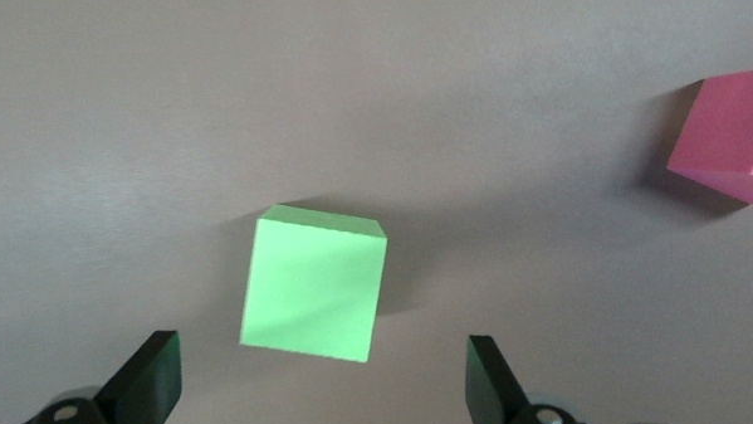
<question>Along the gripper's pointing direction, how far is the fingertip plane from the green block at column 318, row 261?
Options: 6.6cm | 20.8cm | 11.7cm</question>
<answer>6.6cm</answer>
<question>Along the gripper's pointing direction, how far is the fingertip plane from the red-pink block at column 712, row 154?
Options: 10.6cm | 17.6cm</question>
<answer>10.6cm</answer>
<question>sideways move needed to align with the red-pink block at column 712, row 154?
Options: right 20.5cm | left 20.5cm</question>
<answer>right 20.5cm</answer>
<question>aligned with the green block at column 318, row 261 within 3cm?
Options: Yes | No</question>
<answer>Yes</answer>
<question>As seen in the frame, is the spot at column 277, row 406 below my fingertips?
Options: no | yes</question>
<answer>yes</answer>
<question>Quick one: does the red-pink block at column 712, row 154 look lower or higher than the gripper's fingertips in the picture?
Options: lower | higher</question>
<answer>higher</answer>
